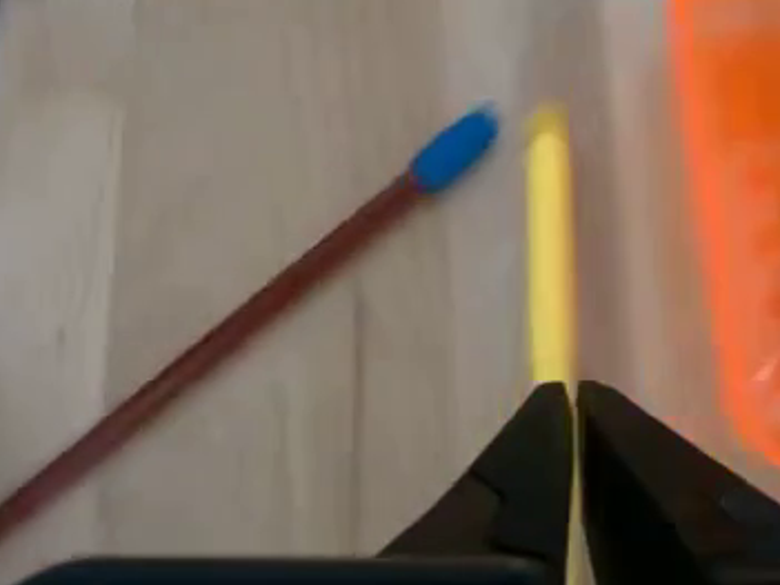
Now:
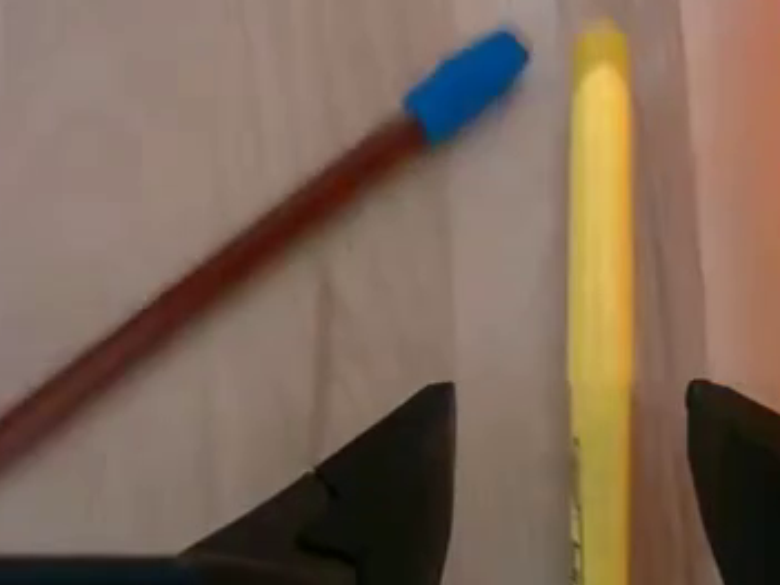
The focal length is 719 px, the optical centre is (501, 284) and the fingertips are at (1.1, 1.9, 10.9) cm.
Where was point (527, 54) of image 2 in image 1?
[496, 125]
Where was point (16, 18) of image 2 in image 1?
[142, 121]
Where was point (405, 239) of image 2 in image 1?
[415, 261]
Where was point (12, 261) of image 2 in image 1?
[142, 290]
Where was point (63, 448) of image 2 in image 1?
[174, 421]
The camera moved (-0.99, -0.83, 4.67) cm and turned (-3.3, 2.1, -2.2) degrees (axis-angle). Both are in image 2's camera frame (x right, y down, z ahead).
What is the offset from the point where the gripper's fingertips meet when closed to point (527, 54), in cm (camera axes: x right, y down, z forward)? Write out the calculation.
Same point in image 1: (496, 125)
Lens distortion: small
Without the rotation = (496, 125) rotated by (3.3, -2.1, 2.2) degrees = (476, 80)
Shift in x = 476 - 527 = -51 px
Pixels from centre = 476 - 501 = -25 px
Depth = (focal length · move right - pixels from centre · move ahead) / shift = (719 · (-0.99) - (-25) · 4.67) / (-51) = (-711.81 - (-116.75)) / (-51) = -595.06 / (-51) = 11.7 cm
Right of the camera = (x - centre x) · depth / focal length = (527 - 501) · 11.7 / 719 = 0.4 cm
Down from the camera = (y - centre y) · depth / focal length = (54 - 284) · 11.7 / 719 = -3.7 cm
Offset = (right, down, depth) - fingertips = (0.4, -3.7, 11.7) - (1.1, 1.9, 10.9) = (-0.7, -5.6, 0.8) cm
Would the fingertips close on that exact spot? no
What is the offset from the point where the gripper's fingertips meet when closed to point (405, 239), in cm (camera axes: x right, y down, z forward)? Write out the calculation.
Same point in image 1: (415, 261)
Lens distortion: small
Without the rotation = (415, 261) rotated by (3.3, -2.1, 2.2) degrees = (390, 215)
Shift in y = 215 - 239 = -24 px
Pixels from centre = 215 - 284 = -69 px
Depth = (focal length · move down - pixels from centre · move ahead) / shift = (719 · (-0.83) - (-69) · 4.67) / (-24) = (-596.77 - (-322.23)) / (-24) = -274.54 / (-24) = 11.4 cm
Right of the camera = (x - centre x) · depth / focal length = (405 - 501) · 11.4 / 719 = -1.5 cm
Down from the camera = (y - centre y) · depth / focal length = (239 - 284) · 11.4 / 719 = -0.7 cm
Offset = (right, down, depth) - fingertips = (-1.5, -0.7, 11.4) - (1.1, 1.9, 10.9) = (-2.6, -2.6, 0.5) cm
Would the fingertips close on that exact spot? no
